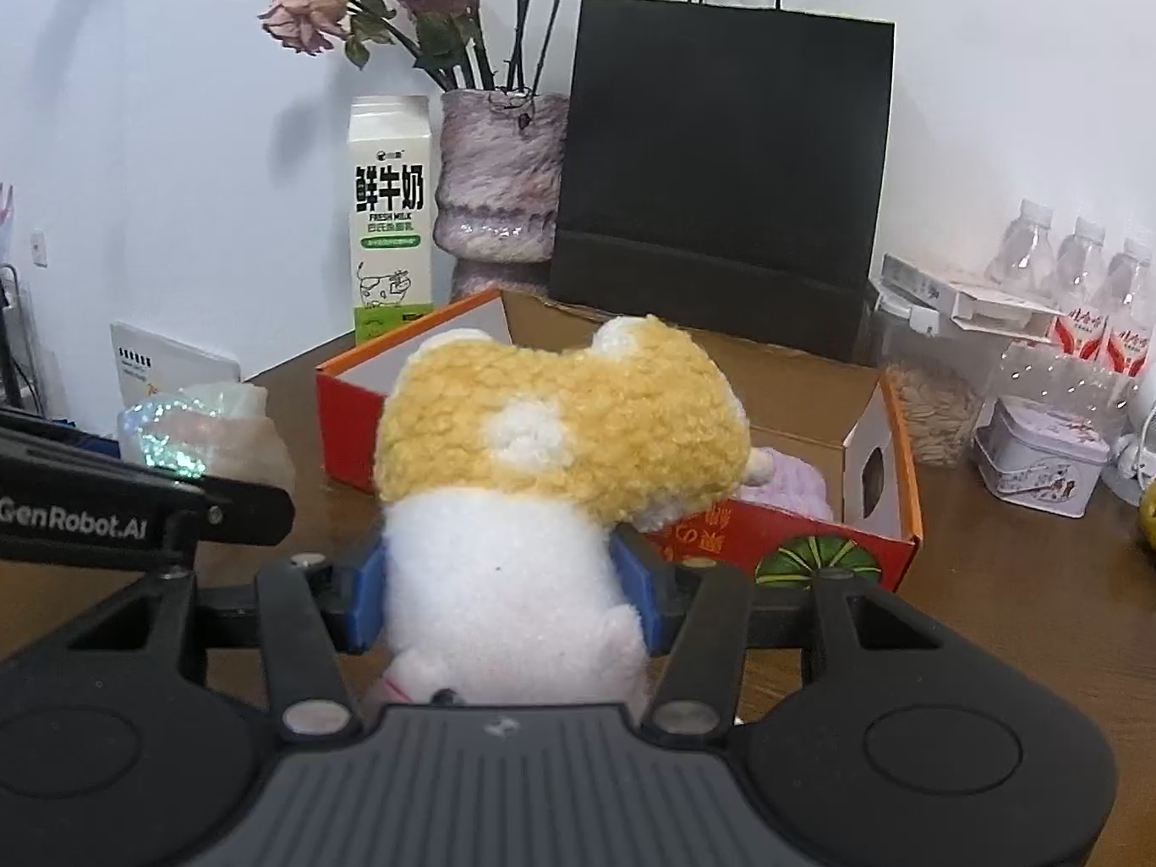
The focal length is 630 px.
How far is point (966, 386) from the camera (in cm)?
37.7
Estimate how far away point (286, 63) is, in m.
0.687
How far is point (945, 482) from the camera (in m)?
0.386
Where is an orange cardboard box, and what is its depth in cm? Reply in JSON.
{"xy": [829, 414], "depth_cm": 42.3}
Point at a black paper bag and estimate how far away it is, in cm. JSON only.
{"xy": [725, 135], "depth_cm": 40.9}
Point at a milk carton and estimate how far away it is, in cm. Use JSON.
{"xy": [391, 132], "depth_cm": 48.6}
